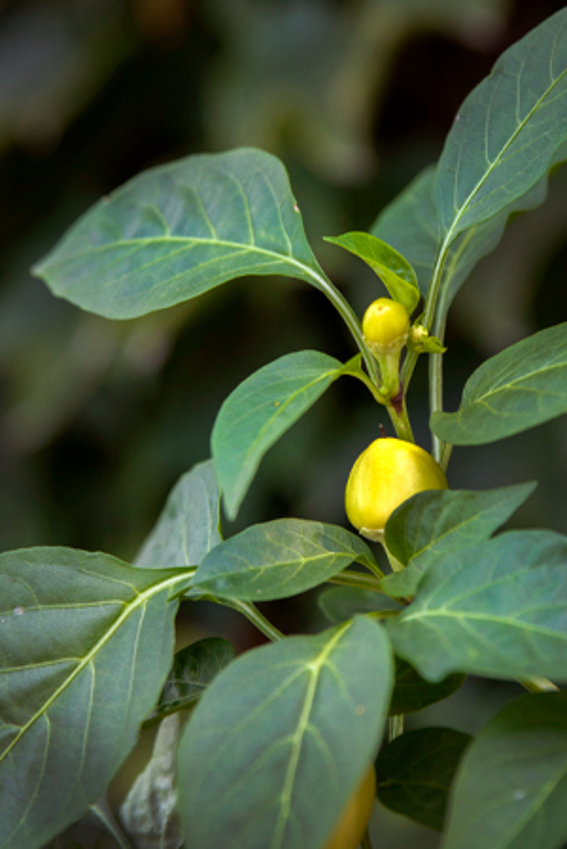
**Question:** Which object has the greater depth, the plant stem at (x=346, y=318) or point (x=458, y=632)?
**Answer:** The plant stem at (x=346, y=318)

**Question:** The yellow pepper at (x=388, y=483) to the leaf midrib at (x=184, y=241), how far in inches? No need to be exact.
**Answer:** About 4 inches

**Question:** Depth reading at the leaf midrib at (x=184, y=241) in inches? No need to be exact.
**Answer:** About 12 inches

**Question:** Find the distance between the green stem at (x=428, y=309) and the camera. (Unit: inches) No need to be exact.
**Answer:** About 12 inches

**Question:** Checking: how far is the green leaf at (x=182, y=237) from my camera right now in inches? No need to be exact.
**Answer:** About 12 inches

